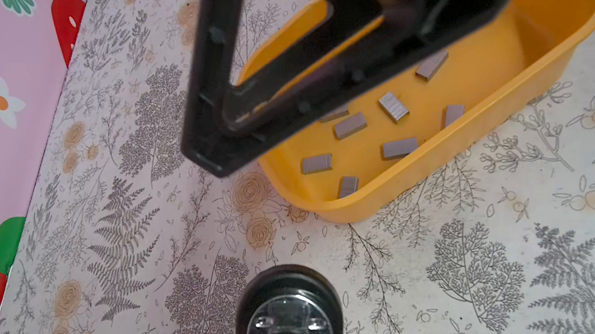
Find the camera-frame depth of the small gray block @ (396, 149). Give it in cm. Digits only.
29.6

